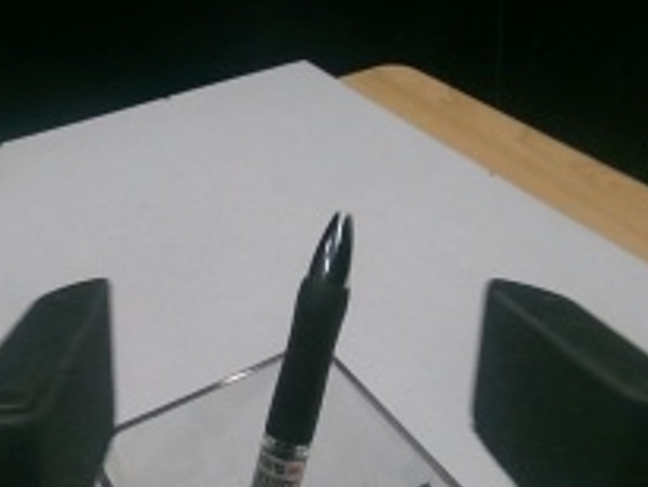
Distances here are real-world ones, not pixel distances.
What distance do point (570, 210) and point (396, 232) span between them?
0.128 metres

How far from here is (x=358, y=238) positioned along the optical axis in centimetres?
37.6

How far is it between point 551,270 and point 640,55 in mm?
1314

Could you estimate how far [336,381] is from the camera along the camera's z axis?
0.165m

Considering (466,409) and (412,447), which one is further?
(466,409)

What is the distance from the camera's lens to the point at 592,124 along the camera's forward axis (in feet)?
5.228

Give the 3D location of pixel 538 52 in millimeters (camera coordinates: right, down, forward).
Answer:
(433, -391, 1518)

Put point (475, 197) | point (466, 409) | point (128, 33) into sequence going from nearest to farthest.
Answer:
point (466, 409), point (475, 197), point (128, 33)

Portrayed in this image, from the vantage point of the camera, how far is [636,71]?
1526 mm

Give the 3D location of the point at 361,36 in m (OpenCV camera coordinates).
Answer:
(0.055, -0.327, 1.132)

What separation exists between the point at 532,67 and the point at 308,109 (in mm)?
1155

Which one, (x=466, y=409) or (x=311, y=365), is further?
(x=466, y=409)

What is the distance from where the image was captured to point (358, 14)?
1.104 m

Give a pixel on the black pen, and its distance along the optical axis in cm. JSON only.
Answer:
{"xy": [295, 409], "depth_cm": 15.7}

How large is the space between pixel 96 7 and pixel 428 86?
0.362m

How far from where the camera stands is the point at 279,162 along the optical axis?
0.435 metres

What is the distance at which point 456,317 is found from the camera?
0.332m

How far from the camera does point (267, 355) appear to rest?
30.2cm
